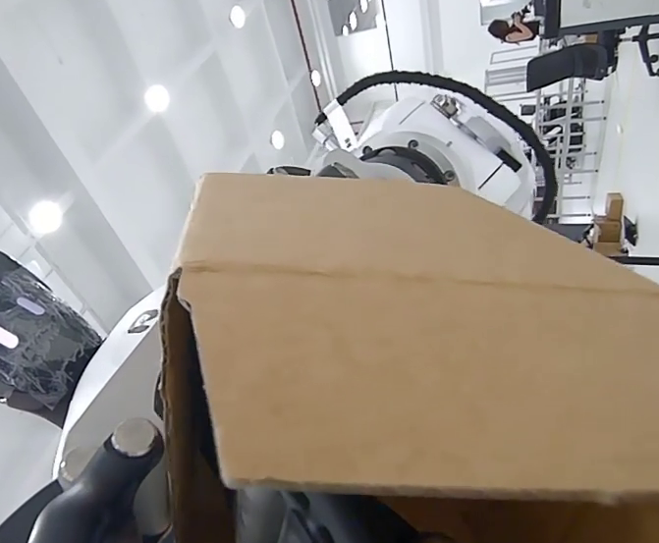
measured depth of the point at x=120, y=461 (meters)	0.079
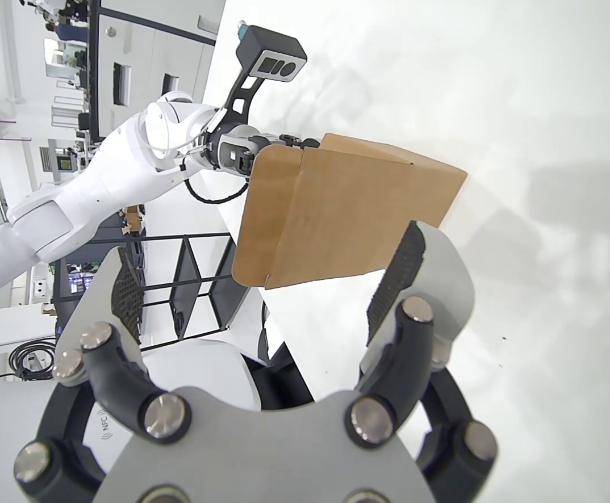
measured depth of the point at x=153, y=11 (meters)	0.563
